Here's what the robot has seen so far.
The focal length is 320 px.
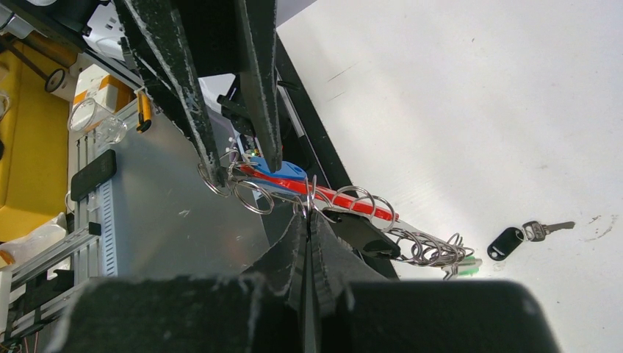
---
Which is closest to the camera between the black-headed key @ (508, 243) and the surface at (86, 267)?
The black-headed key @ (508, 243)

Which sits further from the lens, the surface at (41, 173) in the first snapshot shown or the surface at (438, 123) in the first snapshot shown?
The surface at (41, 173) in the first snapshot shown

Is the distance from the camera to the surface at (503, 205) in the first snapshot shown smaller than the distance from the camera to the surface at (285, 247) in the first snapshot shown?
No

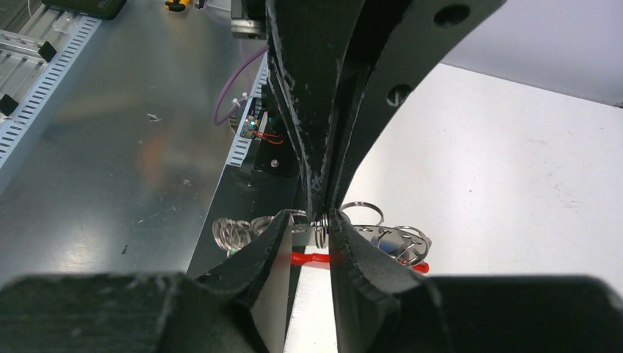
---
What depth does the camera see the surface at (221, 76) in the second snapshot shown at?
61.1 cm

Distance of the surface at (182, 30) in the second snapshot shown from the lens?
64.5 cm

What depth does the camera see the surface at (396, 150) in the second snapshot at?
58.7 cm

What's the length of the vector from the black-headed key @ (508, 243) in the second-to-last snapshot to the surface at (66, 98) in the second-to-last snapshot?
294.3 cm

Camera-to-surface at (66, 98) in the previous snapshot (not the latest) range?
235.0 cm

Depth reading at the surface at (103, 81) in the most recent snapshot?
58.1 cm

